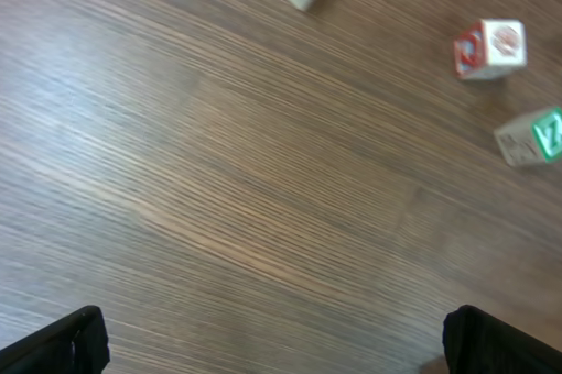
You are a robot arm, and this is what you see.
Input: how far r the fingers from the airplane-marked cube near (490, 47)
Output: 9.3 inches
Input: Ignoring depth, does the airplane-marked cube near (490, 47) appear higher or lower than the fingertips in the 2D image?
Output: higher
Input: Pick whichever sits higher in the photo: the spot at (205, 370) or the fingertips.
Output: the fingertips
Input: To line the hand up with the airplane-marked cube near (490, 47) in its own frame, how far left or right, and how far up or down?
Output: right: 5.4 inches and up: 2.3 inches
